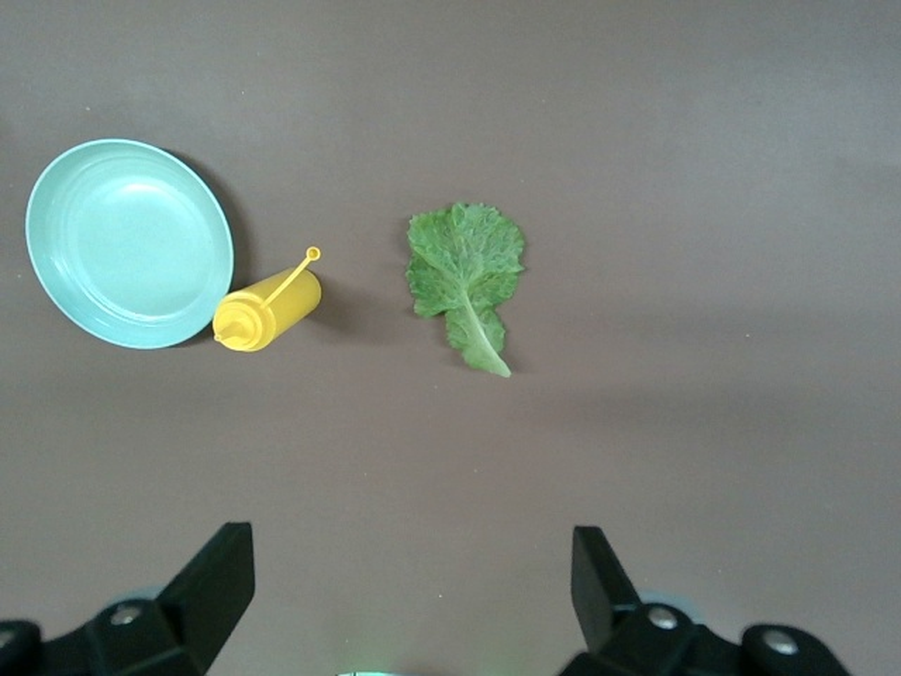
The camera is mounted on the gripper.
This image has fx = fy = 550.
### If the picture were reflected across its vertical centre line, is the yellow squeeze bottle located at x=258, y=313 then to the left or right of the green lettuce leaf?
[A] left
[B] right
[B]

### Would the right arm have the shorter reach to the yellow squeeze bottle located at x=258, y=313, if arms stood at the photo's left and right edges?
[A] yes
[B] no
[B]

